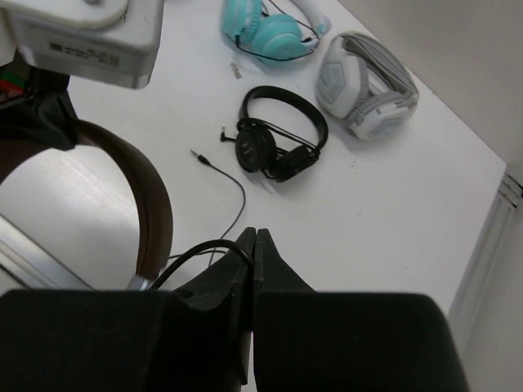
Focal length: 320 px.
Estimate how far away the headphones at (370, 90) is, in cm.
53.7
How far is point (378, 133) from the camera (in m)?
0.532
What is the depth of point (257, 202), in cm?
49.1
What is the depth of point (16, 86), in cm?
12.3
